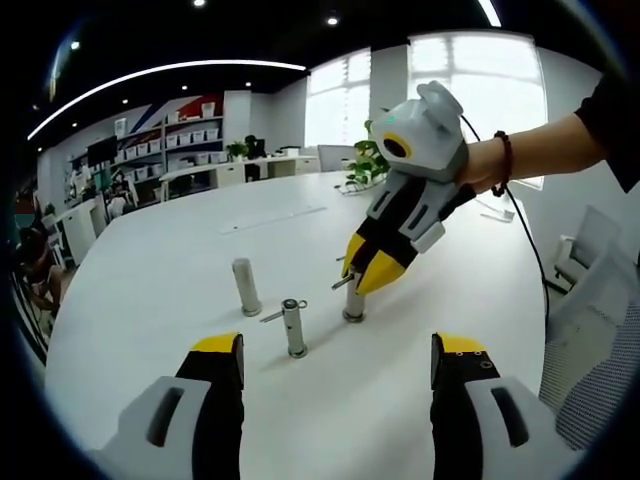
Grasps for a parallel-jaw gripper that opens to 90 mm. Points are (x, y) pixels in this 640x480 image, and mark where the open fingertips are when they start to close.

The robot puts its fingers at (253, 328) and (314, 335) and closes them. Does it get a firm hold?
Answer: Yes

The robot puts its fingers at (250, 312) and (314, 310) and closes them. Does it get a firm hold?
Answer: No

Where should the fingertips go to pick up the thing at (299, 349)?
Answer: [[249, 341], [317, 324]]

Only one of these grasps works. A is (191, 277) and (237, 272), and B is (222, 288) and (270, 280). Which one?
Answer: B

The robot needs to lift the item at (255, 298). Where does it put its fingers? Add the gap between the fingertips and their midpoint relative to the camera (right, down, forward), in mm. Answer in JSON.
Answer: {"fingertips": [[220, 285], [274, 285]], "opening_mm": 63, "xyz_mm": [-93, 45, 211]}

